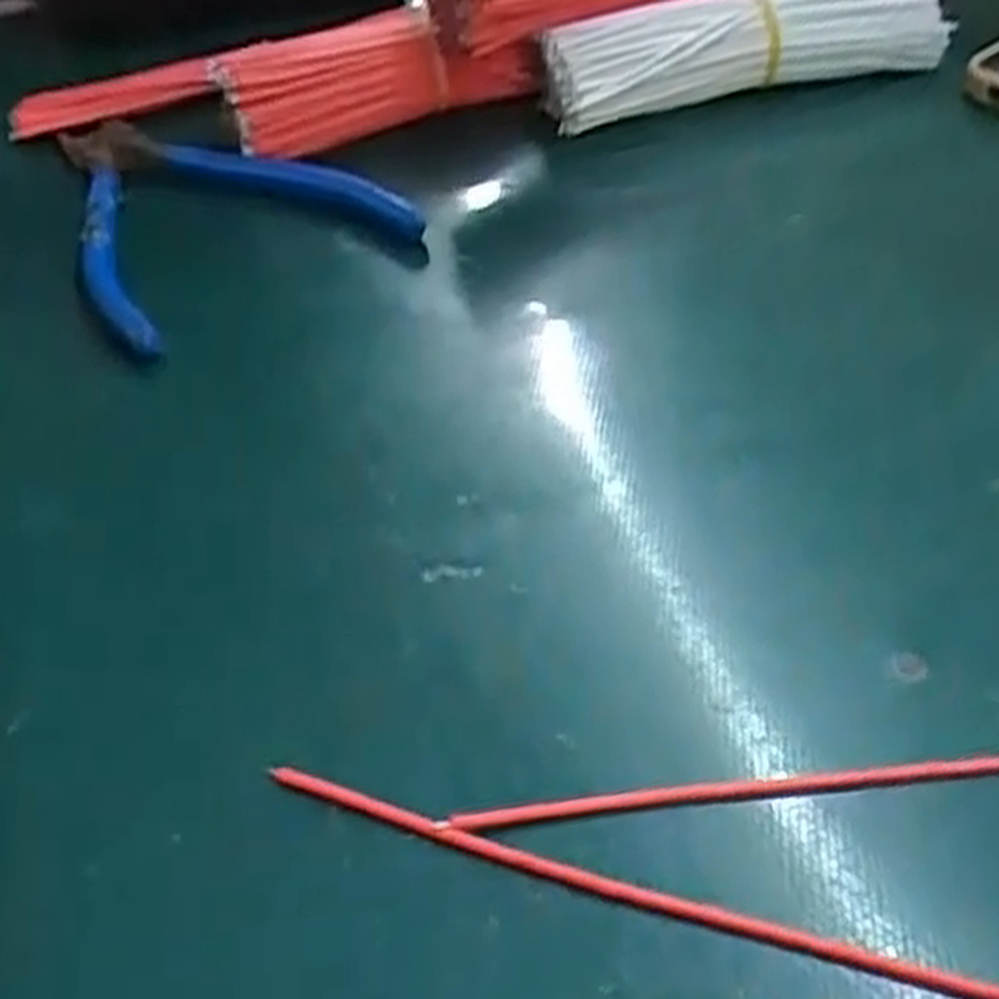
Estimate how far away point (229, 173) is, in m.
0.404
